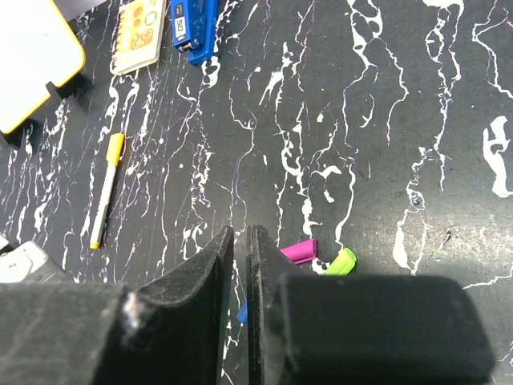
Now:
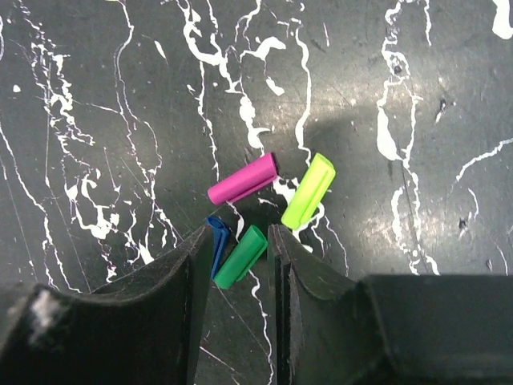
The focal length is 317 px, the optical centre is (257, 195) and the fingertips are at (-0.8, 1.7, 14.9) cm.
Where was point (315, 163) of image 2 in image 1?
[342, 253]
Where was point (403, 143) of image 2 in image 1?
[413, 257]
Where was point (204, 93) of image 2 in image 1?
[283, 191]
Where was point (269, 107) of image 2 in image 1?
[322, 209]
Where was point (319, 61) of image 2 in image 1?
[361, 186]
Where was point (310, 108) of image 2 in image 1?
[349, 216]
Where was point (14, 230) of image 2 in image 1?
[146, 249]
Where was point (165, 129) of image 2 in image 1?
[253, 208]
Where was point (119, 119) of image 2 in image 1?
[228, 196]
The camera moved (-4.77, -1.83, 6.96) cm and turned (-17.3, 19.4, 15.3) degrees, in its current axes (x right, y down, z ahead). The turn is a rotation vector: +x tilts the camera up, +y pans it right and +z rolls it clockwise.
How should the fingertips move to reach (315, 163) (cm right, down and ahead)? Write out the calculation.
In image 1: (342, 253)
Lens distortion: small
With the camera's turn undone = (342, 253) rotated by (17.3, -19.4, -15.3) degrees = (232, 147)
Disparity in x = 232 - 315 = -83 px
Pixels from centre = 232 - 257 = -25 px
Depth = (focal length * move right - pixels from centre * move ahead) / disparity = (317 * (-4.77) - (-25) * 6.96) / (-83) = (-1512.09 - (-174)) / (-83) = -1338.09 / (-83) = 16.1 cm
Right of the camera = (x - centre x) * depth / focal length = (315 - 257) * 16.1 / 317 = 2.9 cm
Down from the camera = (y - centre y) * depth / focal length = (163 - 195) * 16.1 / 317 = -1.6 cm
Offset = (right, down, depth) - fingertips = (2.9, -1.6, 16.1) - (-0.8, 1.7, 14.9) = (3.7, -3.3, 1.2) cm
Between the fingers? no
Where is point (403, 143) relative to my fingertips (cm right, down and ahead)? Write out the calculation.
In image 1: (413, 257)
Lens distortion: small
With the camera's turn undone = (413, 257) rotated by (17.3, -19.4, -15.3) degrees = (293, 134)
Disparity in x = 293 - 403 = -110 px
Pixels from centre = 293 - 257 = 36 px
Depth = (focal length * move right - pixels from centre * move ahead) / disparity = (317 * (-4.77) - 36 * 6.96) / (-110) = (-1512.09 - 250.56) / (-110) = -1762.65 / (-110) = 16.0 cm
Right of the camera: about 7.5 cm
Down from the camera: about -2.7 cm
Offset = (right, down, depth) - fingertips = (7.5, -2.7, 16.0) - (-0.8, 1.7, 14.9) = (8.3, -4.4, 1.1) cm
Between the fingers? no
